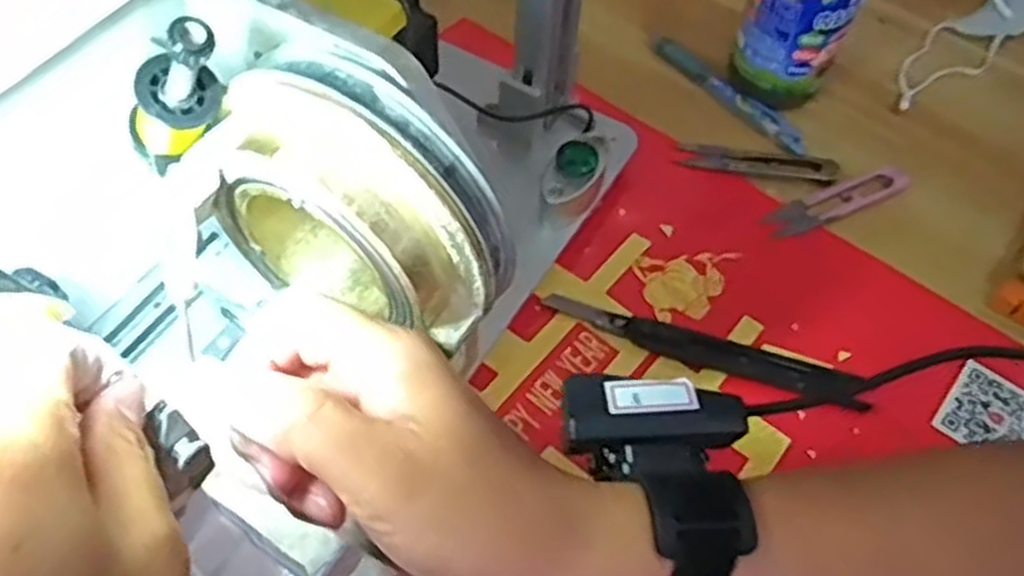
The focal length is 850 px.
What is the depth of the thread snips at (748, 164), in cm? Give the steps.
Opposite edges: (678, 150), (839, 169)
Real size across the line of sight ≈ 10.2 cm
Apparent size = √((839 - 678)² + (169 - 150)²) = 162 px
Distance from the camera = focal length · real size / apparent size = 850 · 10.2 / 162 = 53.5 cm
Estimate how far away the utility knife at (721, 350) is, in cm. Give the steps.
Opposite edges: (542, 304), (844, 390)
Real size across the line of sight ≈ 17.0 cm
Apparent size = √((844 - 542)² + (390 - 304)²) = 314 px
Distance from the camera = focal length · real size / apparent size = 850 · 17.0 / 314 = 46.0 cm
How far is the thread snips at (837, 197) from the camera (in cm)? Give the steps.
Opposite edges: (774, 225), (907, 175)
Real size across the line of sight ≈ 8.6 cm
Apparent size = √((907 - 774)² + (225 - 175)²) = 142 px
Distance from the camera = focal length · real size / apparent size = 850 · 8.6 / 142 = 51.5 cm
